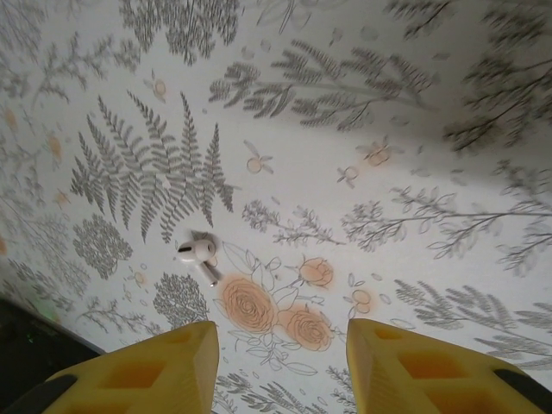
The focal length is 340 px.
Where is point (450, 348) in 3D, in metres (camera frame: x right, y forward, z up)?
(0.037, 0.071, -0.030)

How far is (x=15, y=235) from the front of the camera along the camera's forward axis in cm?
33.6

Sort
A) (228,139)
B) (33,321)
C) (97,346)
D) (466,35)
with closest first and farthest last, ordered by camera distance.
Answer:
1. (466,35)
2. (228,139)
3. (97,346)
4. (33,321)

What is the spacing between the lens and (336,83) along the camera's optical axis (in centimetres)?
14.6

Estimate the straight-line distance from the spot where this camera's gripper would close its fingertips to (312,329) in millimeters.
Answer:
107

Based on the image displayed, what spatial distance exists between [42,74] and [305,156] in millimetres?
211

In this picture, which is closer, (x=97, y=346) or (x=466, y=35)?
(x=466, y=35)

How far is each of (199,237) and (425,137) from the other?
14.3cm

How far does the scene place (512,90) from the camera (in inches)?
4.66

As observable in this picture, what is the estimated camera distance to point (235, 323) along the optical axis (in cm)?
22.1

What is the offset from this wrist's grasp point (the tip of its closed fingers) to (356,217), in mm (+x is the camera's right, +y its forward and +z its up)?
(36, 67, 30)

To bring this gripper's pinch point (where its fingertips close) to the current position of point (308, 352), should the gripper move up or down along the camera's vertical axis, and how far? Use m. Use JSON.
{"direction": "down", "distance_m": 0.051}

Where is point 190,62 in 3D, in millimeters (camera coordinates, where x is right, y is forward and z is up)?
(-47, 178, 77)

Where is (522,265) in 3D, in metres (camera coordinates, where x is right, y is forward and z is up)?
(0.097, 0.133, -0.023)

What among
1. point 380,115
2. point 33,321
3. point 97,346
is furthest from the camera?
point 33,321

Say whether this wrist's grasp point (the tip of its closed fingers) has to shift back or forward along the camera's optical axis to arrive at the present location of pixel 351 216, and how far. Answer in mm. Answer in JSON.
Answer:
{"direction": "forward", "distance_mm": 68}

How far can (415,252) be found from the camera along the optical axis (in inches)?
5.97

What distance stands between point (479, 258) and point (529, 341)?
0.136ft

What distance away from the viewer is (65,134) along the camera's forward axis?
24.8 cm

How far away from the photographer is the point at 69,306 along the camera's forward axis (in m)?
0.327

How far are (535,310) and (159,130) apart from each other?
20.8 centimetres

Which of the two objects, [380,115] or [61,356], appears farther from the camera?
[61,356]

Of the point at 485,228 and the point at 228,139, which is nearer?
the point at 485,228

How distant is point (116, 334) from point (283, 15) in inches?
11.41

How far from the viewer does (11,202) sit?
319mm

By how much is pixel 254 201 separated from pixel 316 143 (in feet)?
0.160

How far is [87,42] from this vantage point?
0.210 m
